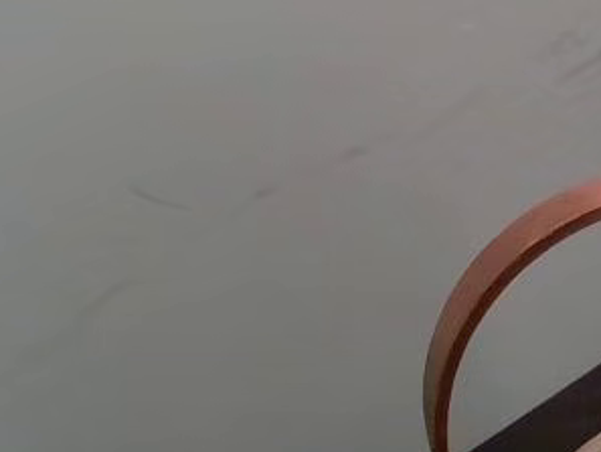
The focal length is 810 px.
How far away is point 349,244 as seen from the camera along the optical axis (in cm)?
41.7

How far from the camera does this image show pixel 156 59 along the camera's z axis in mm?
375

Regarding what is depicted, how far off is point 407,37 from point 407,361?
0.573 ft

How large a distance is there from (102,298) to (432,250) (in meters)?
0.168

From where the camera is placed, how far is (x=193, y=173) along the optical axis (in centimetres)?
39.2

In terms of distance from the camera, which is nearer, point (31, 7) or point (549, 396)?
point (31, 7)

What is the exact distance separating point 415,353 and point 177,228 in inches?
5.78

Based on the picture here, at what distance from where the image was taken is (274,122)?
393 millimetres

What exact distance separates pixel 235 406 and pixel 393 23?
21.2 cm

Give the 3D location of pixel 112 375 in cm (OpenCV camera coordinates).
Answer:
(-9.0, 7.2, 41.1)

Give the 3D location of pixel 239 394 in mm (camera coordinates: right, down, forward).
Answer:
(-30, 86, 428)

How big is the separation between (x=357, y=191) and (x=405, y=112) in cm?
4.7

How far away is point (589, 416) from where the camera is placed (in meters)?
0.429

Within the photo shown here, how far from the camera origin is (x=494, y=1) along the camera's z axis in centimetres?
39.9

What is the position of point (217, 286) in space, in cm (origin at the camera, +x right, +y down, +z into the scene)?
(-4.0, 2.9, 41.0)

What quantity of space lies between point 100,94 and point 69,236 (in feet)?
0.223

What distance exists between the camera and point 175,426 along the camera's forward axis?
425mm

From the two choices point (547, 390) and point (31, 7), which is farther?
point (547, 390)

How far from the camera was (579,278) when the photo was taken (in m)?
0.448

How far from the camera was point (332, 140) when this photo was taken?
1.316 ft
